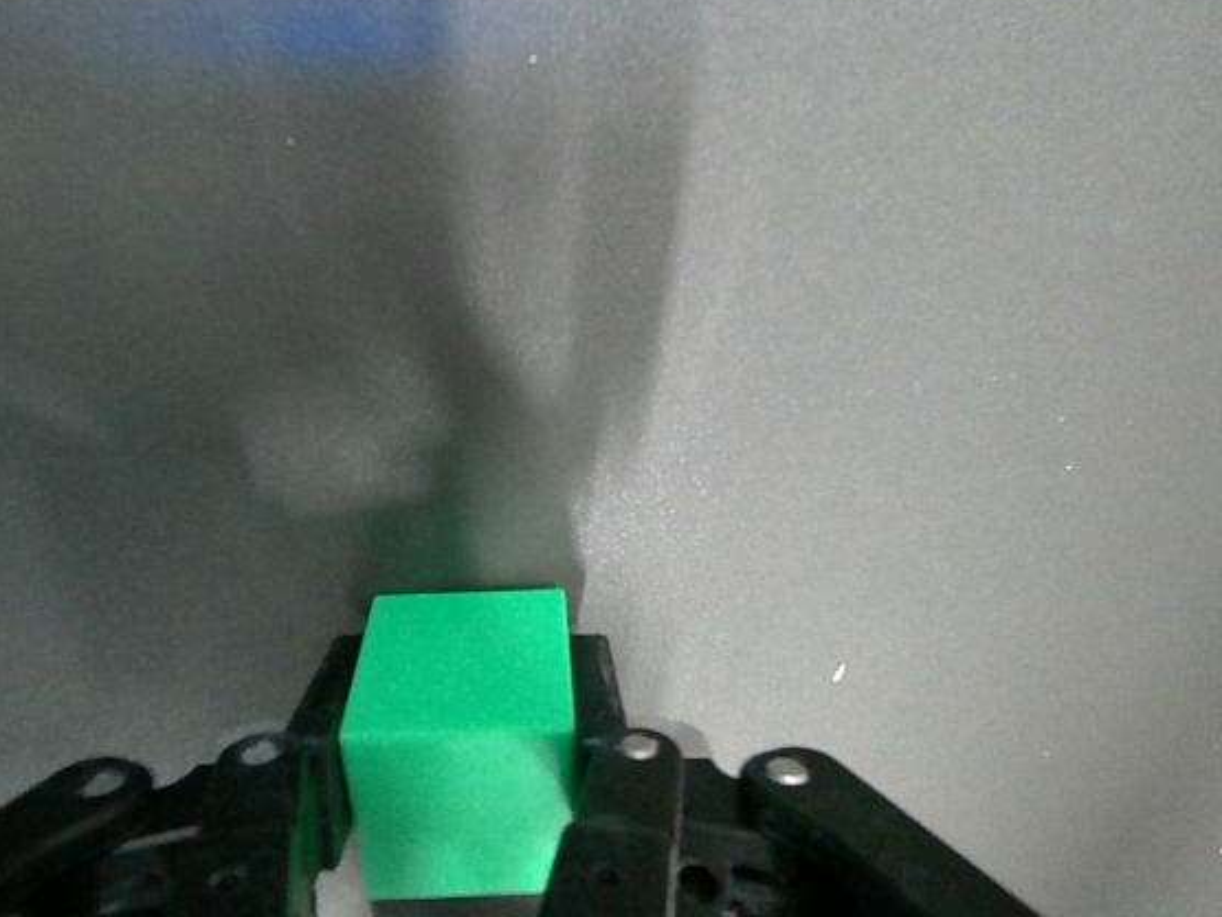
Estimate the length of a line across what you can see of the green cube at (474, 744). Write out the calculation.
Actual size ≈ 3.4 cm
Edges: (342, 750), (574, 740)
Size in the image = √((574 - 342)² + (750 - 740)²) = 232 px
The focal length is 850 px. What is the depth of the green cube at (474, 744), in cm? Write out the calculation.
Depth = focal length · actual size / size in the image = 850 · 3.4 / 232 = 12.5 cm
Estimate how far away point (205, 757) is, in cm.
17.1
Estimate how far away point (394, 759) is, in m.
0.125
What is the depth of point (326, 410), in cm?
13.6
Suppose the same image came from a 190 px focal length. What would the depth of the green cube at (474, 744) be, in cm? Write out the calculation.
Depth = focal length · actual size / size in the image = 190 · 3.4 / 232 = 2.8 cm
